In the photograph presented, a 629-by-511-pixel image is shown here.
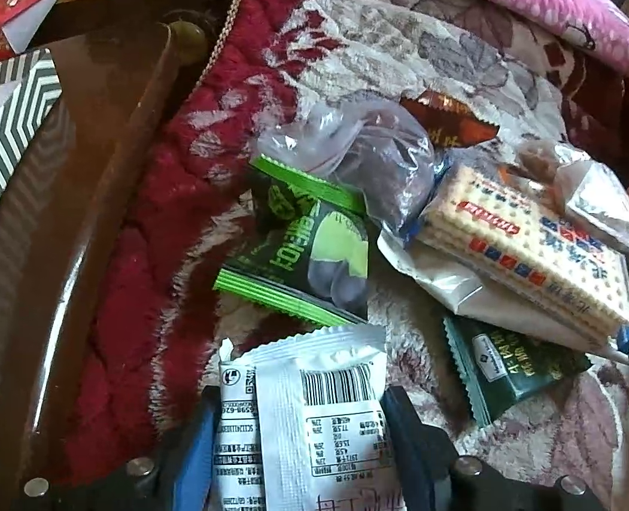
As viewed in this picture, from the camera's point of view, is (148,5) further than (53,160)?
Yes

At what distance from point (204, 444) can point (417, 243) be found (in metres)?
0.111

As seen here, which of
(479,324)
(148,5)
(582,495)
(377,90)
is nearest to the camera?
(582,495)

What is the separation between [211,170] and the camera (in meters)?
0.191

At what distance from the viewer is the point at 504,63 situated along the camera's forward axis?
1.091 ft

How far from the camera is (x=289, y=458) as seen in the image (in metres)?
0.089

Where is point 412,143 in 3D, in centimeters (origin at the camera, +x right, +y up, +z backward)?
(4.5, 5.2, -16.0)

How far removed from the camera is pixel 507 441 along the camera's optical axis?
0.129 metres

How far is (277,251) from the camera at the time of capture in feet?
0.399

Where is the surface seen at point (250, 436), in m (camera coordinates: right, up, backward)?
(-0.018, -0.050, -0.092)

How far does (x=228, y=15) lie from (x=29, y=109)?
0.217 metres

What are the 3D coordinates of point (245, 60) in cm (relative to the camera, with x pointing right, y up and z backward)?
(-5.6, 16.5, -27.5)

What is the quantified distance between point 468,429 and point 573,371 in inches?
2.84

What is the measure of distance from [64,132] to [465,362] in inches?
9.84

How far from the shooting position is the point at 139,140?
0.625ft

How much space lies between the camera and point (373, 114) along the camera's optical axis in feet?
0.536

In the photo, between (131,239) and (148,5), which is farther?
(148,5)

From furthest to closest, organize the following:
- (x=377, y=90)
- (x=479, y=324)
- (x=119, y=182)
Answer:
(x=377, y=90)
(x=119, y=182)
(x=479, y=324)

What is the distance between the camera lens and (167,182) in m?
0.191

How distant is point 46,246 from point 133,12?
45.7 centimetres

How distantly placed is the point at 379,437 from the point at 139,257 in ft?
0.452

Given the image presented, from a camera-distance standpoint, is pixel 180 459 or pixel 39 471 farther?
pixel 39 471

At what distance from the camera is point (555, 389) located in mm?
149
